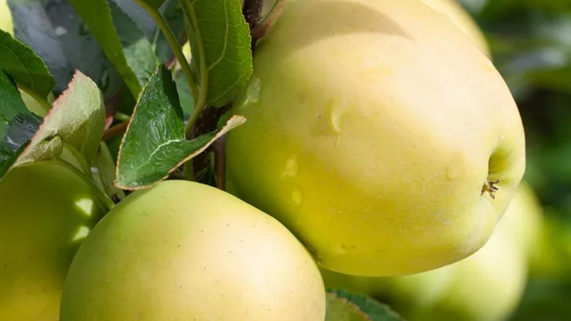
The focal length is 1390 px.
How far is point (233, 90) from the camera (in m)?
0.338
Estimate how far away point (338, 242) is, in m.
0.331
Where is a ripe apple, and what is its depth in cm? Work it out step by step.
Location: (375, 131)
Opposite edges: (275, 23), (481, 245)
Apparent span = √((481 − 275)² + (245 − 23)²) = 303 px
Real span ≈ 7.1 cm
Depth = focal length × real span / apparent span = 1390 × 7.1 / 303 = 32.6 cm
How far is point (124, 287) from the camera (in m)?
0.312
